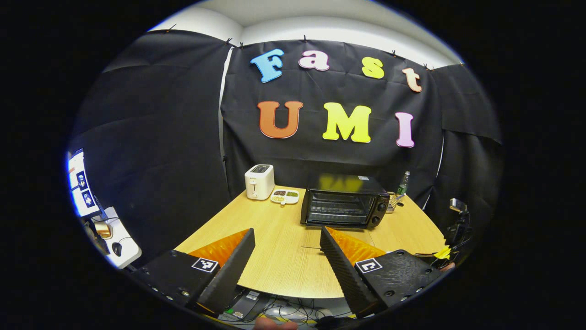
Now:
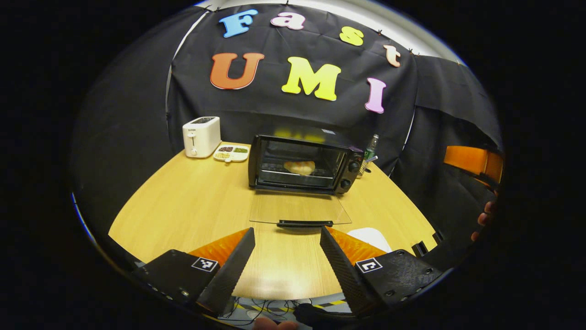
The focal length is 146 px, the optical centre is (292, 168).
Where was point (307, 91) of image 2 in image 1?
[345, 137]
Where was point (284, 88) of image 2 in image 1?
[324, 135]
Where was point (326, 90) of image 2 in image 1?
[360, 134]
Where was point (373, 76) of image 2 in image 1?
[400, 110]
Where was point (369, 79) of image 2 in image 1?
[396, 114]
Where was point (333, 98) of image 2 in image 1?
[367, 140]
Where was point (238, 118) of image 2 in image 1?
[288, 165]
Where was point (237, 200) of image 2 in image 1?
[291, 233]
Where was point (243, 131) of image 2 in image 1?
[293, 176]
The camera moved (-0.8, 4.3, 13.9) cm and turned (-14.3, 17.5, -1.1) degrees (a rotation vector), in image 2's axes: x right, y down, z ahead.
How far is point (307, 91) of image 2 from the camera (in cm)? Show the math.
Match in image 1: (345, 137)
Lens distortion: too large to triangulate
Depth ≈ 70.4 cm
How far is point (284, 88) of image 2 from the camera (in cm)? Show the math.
Match in image 1: (324, 135)
Lens distortion: too large to triangulate
Depth ≈ 67.3 cm
